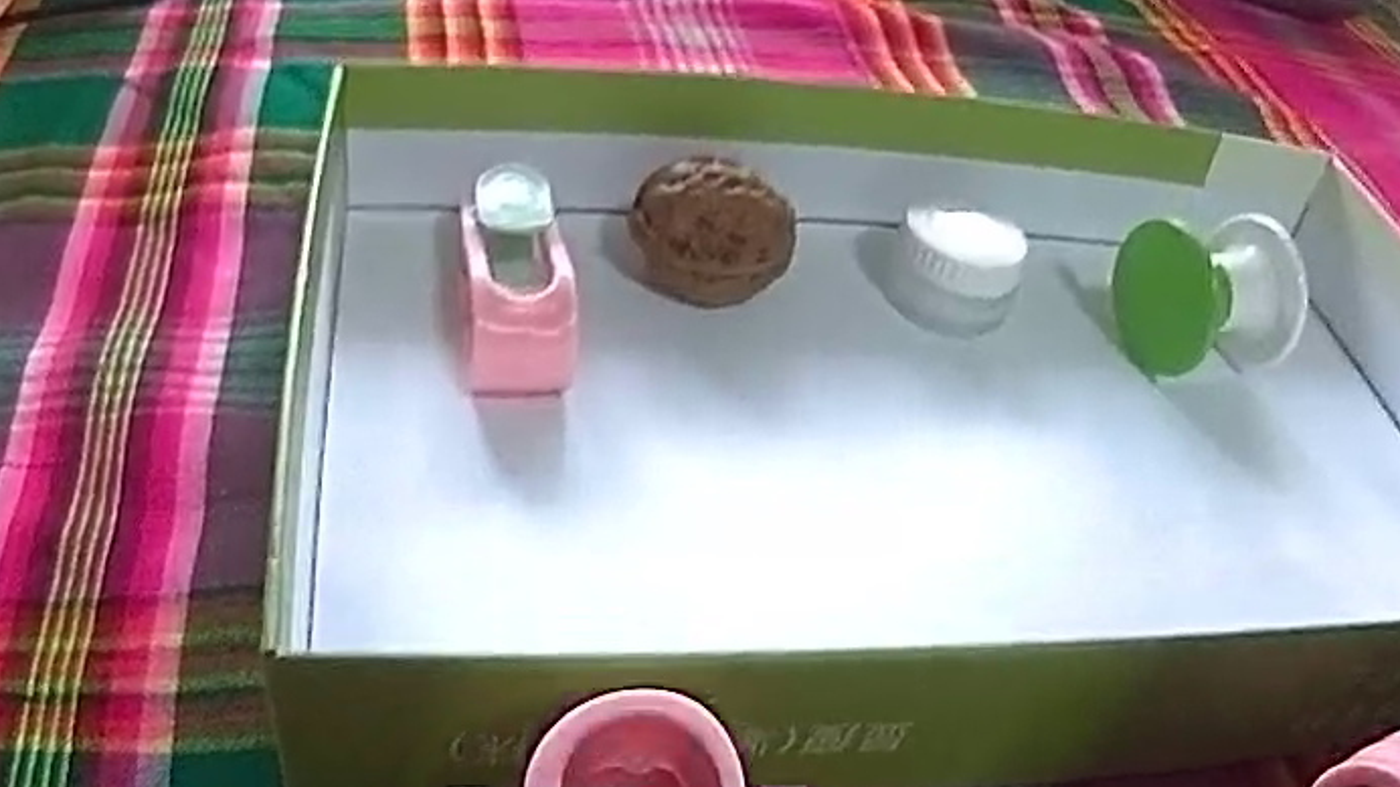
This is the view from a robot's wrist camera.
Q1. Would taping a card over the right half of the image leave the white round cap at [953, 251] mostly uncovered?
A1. no

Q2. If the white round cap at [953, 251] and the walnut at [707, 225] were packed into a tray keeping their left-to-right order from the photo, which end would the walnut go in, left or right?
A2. left

